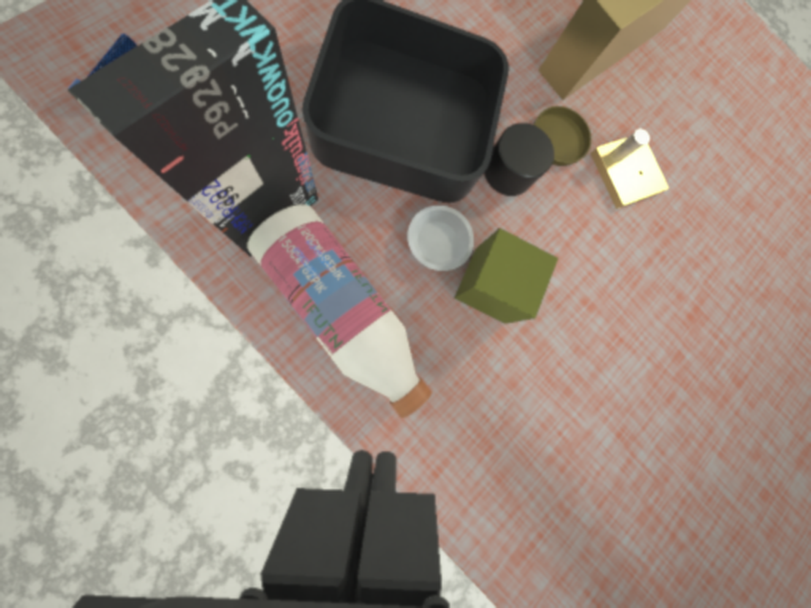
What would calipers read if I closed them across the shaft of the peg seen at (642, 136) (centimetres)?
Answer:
1.5 centimetres
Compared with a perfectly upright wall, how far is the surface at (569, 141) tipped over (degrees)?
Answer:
90°
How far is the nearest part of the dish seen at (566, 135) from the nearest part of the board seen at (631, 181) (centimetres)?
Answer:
0.6 centimetres
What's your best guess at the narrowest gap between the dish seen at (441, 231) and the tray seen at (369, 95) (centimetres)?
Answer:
1.0 centimetres
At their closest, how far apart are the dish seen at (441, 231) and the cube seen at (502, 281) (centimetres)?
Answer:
0.5 centimetres
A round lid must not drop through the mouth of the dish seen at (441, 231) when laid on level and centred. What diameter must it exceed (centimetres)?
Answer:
5.0 centimetres
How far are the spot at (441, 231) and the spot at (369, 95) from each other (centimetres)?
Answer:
14.4 centimetres
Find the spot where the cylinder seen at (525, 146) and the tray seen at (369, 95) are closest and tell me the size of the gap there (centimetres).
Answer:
0.5 centimetres
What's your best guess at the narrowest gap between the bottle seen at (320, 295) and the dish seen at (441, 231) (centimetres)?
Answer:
4.7 centimetres
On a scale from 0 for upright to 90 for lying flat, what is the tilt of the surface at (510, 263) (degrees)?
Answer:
90°
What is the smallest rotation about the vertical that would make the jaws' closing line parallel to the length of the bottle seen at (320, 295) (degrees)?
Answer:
50°
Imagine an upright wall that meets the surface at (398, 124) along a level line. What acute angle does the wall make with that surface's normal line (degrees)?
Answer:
0°
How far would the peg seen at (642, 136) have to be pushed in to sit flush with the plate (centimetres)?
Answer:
3.0 centimetres
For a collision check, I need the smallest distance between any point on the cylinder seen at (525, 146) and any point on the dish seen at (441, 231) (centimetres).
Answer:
4.8 centimetres
